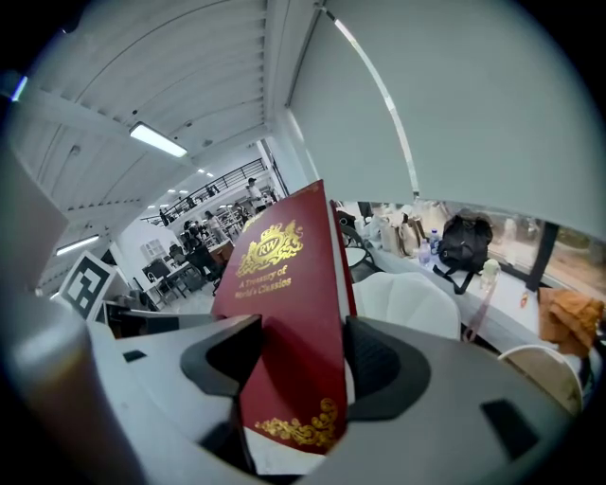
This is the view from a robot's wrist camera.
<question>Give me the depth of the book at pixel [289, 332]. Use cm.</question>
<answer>Roughly 8.8 cm.</answer>
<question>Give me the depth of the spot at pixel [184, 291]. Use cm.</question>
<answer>Roughly 326.0 cm.</answer>
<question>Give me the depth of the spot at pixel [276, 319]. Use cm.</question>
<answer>Roughly 9.6 cm.</answer>
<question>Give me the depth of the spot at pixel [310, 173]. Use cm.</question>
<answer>Roughly 225.0 cm.</answer>
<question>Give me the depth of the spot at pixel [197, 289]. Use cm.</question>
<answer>Roughly 328.3 cm.</answer>
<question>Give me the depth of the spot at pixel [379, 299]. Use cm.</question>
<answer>Roughly 81.9 cm.</answer>
